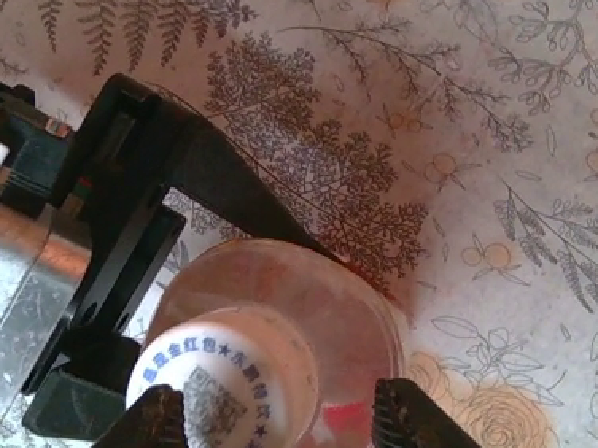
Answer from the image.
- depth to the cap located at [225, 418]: 10.1 centimetres
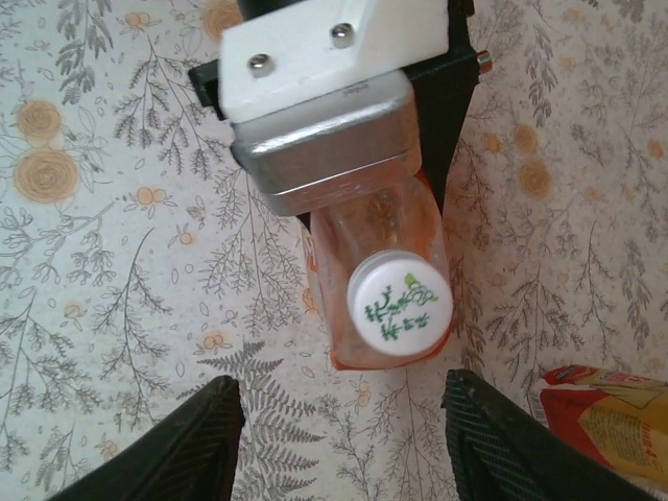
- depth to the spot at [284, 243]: 31.7 centimetres
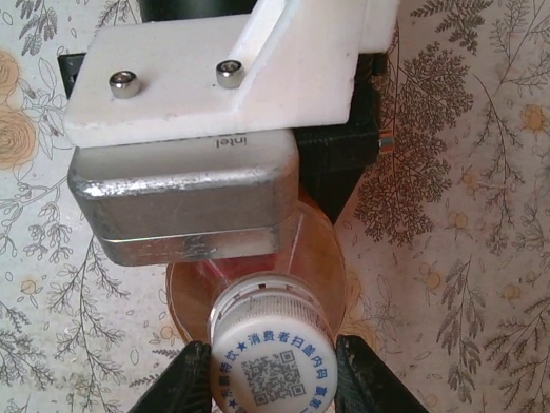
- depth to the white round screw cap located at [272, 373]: 9.0 centimetres
